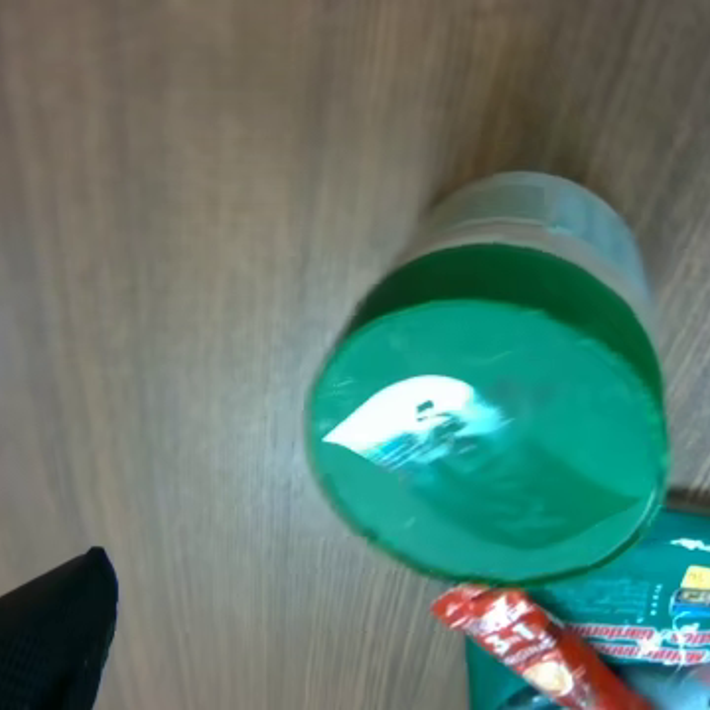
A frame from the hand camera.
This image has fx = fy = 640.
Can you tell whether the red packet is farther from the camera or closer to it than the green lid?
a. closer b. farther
b.
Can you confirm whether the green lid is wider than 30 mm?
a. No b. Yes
b.
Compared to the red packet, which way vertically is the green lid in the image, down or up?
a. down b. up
b.
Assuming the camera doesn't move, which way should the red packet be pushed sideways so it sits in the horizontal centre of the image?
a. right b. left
b.
